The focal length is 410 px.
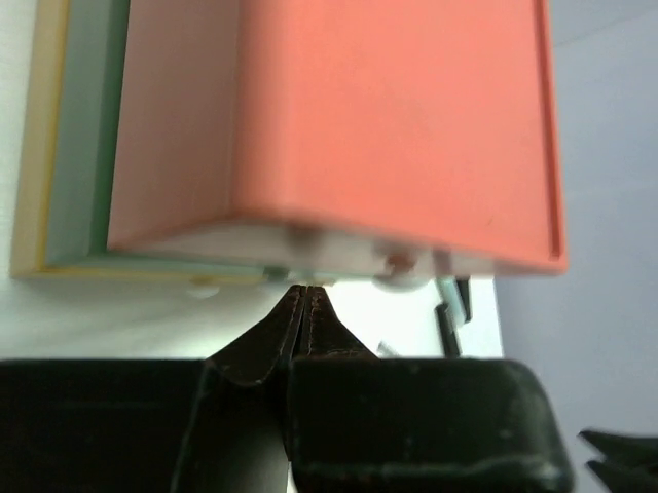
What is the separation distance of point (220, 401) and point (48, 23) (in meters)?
0.256

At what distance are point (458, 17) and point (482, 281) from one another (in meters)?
0.596

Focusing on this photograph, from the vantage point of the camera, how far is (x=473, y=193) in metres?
0.126

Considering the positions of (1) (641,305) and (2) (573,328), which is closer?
(1) (641,305)

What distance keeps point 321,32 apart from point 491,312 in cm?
68.4

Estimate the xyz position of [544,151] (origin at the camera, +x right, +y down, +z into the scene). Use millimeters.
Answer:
(102, -45, 183)

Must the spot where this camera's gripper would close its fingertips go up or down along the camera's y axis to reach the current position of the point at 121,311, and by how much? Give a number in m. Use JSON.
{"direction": "down", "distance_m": 0.022}

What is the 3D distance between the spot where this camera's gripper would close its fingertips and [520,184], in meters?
0.095

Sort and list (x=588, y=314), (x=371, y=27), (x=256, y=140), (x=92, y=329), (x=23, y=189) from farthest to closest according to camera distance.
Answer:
(x=588, y=314)
(x=92, y=329)
(x=23, y=189)
(x=371, y=27)
(x=256, y=140)

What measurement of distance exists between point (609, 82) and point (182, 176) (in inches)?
29.28

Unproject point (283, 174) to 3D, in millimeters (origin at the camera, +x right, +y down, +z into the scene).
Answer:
(-7, -13, 71)

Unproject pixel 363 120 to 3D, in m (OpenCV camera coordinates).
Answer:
(0.009, -0.028, 0.087)

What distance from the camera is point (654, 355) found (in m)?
0.598

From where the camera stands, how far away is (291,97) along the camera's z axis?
7.3cm

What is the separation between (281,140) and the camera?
0.071m

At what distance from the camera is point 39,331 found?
0.725ft

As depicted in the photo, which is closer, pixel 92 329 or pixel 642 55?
pixel 92 329

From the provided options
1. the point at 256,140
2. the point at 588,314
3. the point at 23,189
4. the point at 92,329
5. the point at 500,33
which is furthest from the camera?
the point at 588,314

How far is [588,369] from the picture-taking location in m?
0.656

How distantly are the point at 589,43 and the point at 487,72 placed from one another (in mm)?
655

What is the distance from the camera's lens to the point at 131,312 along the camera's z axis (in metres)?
0.257

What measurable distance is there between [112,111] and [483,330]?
63.9 cm

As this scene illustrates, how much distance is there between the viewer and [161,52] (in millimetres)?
103

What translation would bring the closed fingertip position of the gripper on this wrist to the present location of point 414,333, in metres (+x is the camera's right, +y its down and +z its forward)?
(0.120, 0.085, 0.345)

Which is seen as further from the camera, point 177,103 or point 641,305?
point 641,305

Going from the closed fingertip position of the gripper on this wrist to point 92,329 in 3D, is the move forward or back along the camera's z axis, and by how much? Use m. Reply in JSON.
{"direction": "forward", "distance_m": 0.091}

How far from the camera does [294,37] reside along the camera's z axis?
0.243ft
